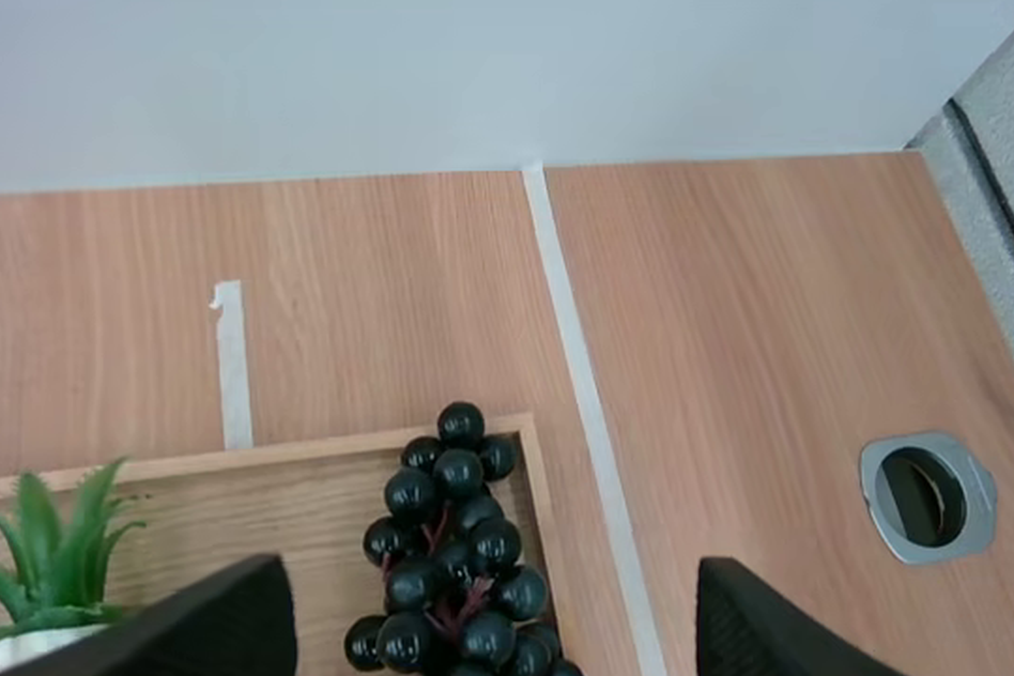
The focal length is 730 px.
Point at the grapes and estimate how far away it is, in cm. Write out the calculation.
Pixel: (457, 609)
Edge pixels: (345, 636), (543, 578)
Span in the image = √((543 − 345)² + (636 − 578)²) = 206 px
Physical span ≈ 7.6 cm
Distance from the camera = focal length × physical span ÷ span in the image = 730 × 7.6 ÷ 206 = 26.9 cm
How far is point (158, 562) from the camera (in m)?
0.294
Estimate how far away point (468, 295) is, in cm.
37.5
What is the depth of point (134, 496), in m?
0.295
